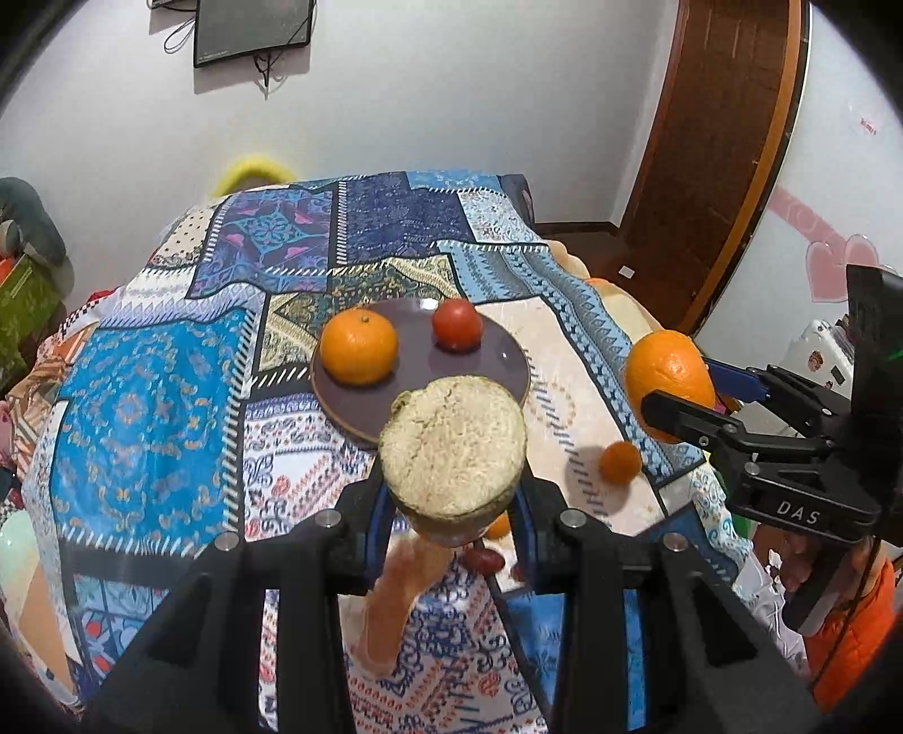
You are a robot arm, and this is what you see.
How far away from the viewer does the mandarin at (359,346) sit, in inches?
about 10.5 in
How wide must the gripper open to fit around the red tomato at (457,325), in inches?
about 1.9 in
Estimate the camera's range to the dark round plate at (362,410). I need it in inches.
about 10.8 in
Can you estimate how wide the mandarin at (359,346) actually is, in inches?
about 2.6 in
